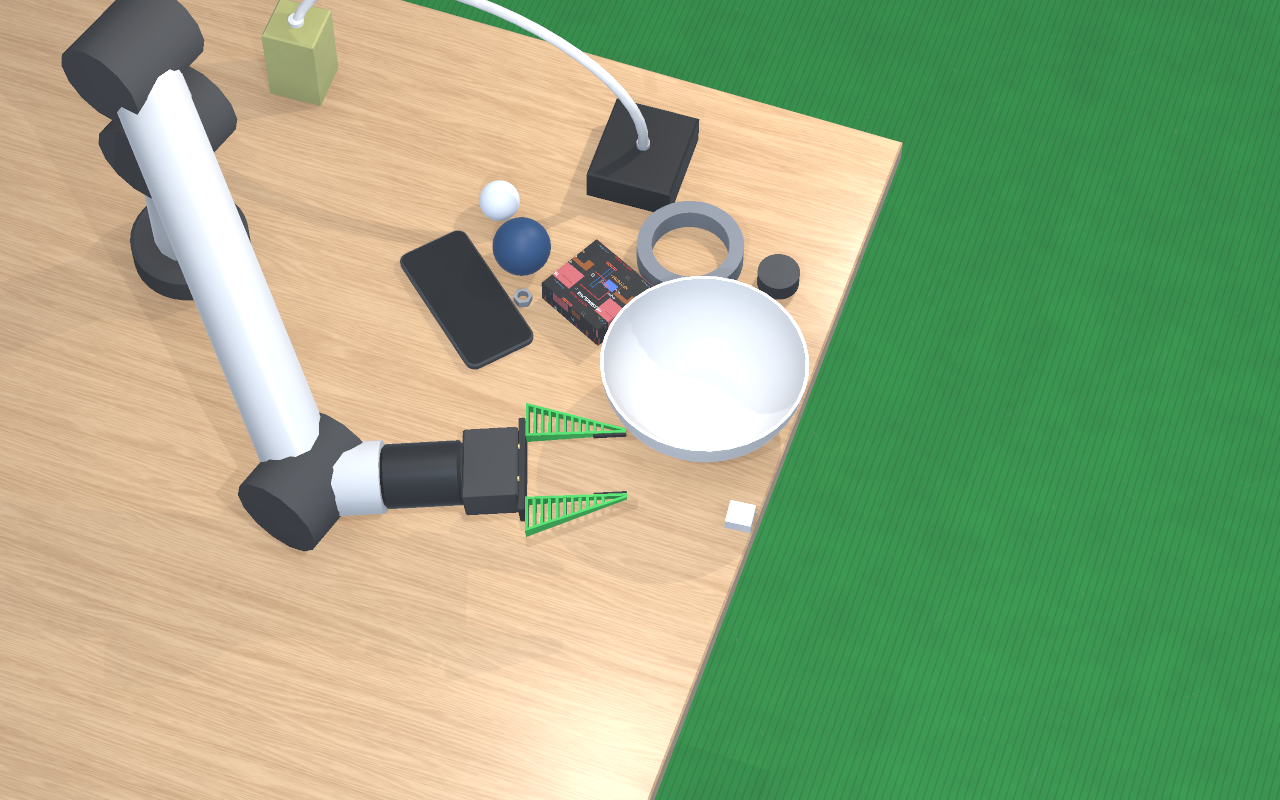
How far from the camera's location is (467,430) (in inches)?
106.94

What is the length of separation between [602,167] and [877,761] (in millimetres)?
1012

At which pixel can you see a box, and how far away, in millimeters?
(593, 289), 2867 millimeters

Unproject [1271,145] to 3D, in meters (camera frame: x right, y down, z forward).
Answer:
(0.872, -0.352, 4.126)

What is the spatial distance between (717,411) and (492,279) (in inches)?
10.30

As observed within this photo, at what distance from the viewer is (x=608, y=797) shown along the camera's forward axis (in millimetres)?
2614

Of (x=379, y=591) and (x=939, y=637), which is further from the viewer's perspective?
(x=939, y=637)

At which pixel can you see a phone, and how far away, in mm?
[466,299], 2884 mm

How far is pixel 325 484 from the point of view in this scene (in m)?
2.682

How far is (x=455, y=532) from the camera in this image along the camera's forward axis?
2755 millimetres

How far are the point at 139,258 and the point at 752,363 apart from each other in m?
0.598

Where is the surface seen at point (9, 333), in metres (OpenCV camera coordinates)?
(-0.605, -0.064, 2.868)

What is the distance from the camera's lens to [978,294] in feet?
13.086

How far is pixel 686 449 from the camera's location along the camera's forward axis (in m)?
2.716

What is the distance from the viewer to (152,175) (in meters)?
2.664

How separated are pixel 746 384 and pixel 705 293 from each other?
0.311ft

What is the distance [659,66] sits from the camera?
419.1 centimetres

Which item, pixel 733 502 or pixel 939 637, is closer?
pixel 733 502

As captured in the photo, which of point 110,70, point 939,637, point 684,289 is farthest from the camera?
point 939,637
